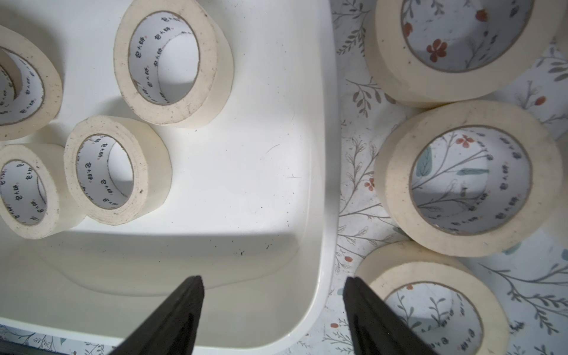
Q: In 3D, how far are the fingertips from the roll seen at column 113, row 206, in m? Round it. Number only.
A: 0.25
